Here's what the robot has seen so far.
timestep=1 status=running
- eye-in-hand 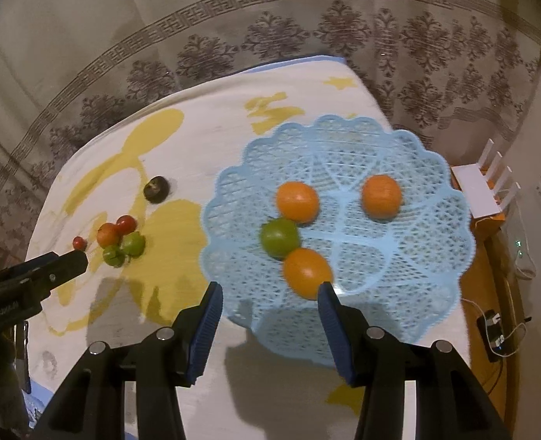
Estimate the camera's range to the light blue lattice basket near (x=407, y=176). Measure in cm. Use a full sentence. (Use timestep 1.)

The camera's distance to the light blue lattice basket near (x=407, y=176) comes out to 19.4 centimeters.

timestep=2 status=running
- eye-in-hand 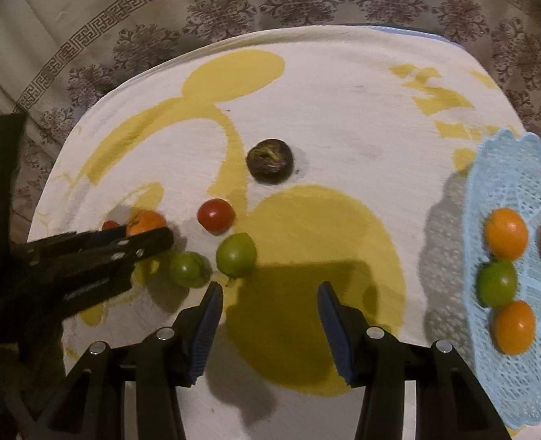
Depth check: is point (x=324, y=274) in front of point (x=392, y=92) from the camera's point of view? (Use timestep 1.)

Yes.

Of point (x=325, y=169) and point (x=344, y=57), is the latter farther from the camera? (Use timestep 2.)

Yes.

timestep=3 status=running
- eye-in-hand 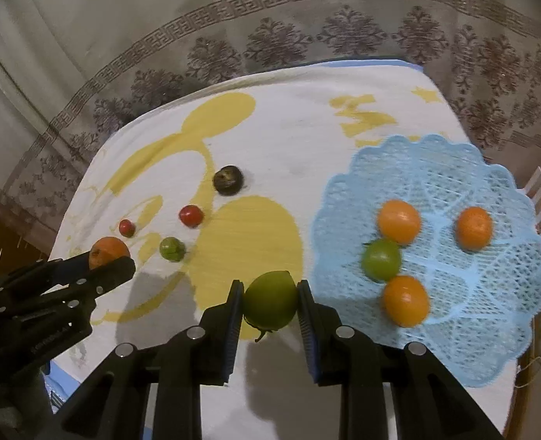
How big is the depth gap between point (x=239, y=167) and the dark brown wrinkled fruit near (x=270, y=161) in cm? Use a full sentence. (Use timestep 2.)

The extra depth of point (x=239, y=167) over the dark brown wrinkled fruit near (x=270, y=161) is 3.0 centimeters.

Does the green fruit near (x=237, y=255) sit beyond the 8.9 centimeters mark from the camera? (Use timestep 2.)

Yes.

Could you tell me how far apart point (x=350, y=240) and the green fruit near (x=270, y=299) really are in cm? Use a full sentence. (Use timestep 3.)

As the crow flies, point (x=350, y=240) to the green fruit near (x=270, y=299) is 11.0 centimeters.

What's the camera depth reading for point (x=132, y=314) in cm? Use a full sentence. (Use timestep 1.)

Point (x=132, y=314) is at a depth of 23.1 centimeters.

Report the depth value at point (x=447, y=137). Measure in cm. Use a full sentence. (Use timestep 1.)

The range from the camera to point (x=447, y=137) is 60.4 centimeters.

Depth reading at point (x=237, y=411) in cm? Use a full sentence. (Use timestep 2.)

Seen from the camera, point (x=237, y=411) lies at a depth of 13.3 centimeters.

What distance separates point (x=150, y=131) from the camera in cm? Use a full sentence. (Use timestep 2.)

From where the picture was taken, point (x=150, y=131) is about 26.7 centimeters away.

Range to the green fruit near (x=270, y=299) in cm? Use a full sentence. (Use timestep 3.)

From the lens, the green fruit near (x=270, y=299) is about 10.8 centimeters away.

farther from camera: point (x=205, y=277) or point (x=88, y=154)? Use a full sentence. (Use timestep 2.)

Given point (x=205, y=277) and point (x=88, y=154), the farther one from the lens is point (x=88, y=154).

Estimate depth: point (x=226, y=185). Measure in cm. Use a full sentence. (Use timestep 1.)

Point (x=226, y=185) has a depth from the camera of 20.8 centimeters.

